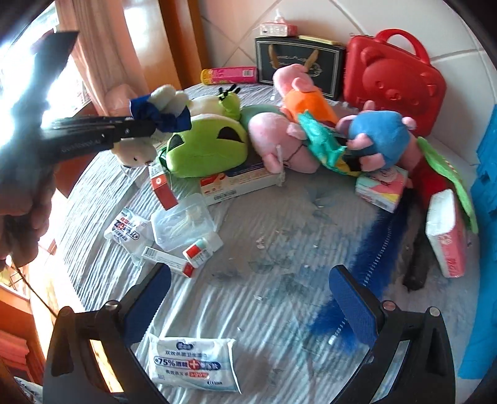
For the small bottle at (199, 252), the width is 2.8 cm.
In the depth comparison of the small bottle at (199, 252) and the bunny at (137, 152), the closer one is the bunny.
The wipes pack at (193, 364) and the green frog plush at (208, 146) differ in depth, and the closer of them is the wipes pack.
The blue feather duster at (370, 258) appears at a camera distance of 20.4 cm.
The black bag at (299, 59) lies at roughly 42.5 cm from the camera.
